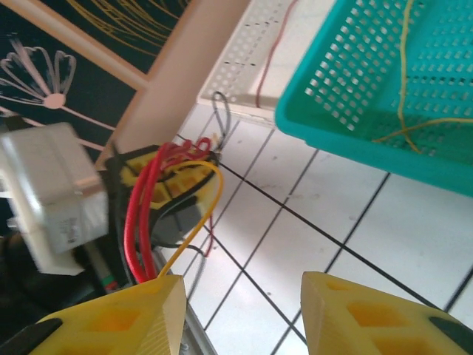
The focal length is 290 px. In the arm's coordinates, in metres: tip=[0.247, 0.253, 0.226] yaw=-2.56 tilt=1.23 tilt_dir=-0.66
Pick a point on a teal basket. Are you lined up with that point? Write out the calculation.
Teal basket: at (338, 103)
Where the gripper would land if it went straight down: (433, 347)
Error right in the picture ≈ 0.006 m, after correcting for the viewing angle (in raw pixels, the point is left of the landing spot)
Error up in the picture ≈ 0.232 m
Picture right, in the arm's axes = (cos(yaw), sin(yaw)) = (cos(-2.56), sin(-2.56)) = (-0.836, -0.549)
Picture up, in the arm's axes = (-sin(yaw), cos(yaw)) = (0.549, -0.836)
Move = error right × picture right + error up × picture up = 0.006 × (-0.836, -0.549) + 0.232 × (0.549, -0.836) = (0.122, -0.197) m
Goal = tip + move = (0.247, 0.253) + (0.122, -0.197) = (0.369, 0.056) m
Distance to move = √(0.122² + (-0.197)²) = 0.232 m
Lined up (within 0.02 m)? 0.232 ≥ 0.02, so no
